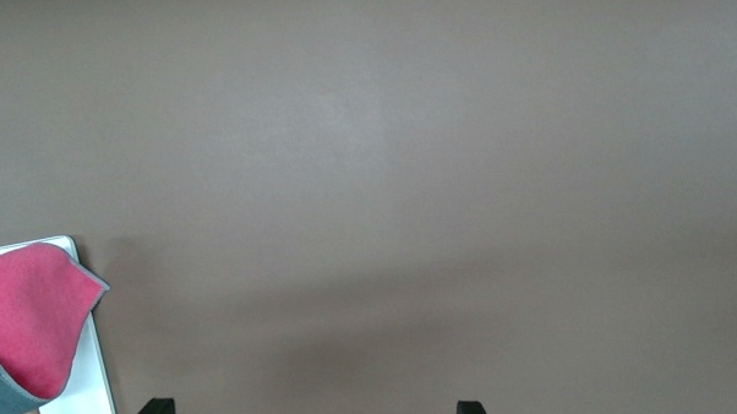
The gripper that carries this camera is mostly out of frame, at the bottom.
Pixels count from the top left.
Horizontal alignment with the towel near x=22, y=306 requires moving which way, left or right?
left

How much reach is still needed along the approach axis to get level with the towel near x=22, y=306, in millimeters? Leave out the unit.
288

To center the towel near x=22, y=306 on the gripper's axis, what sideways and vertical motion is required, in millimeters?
306 to the left, then 38 down

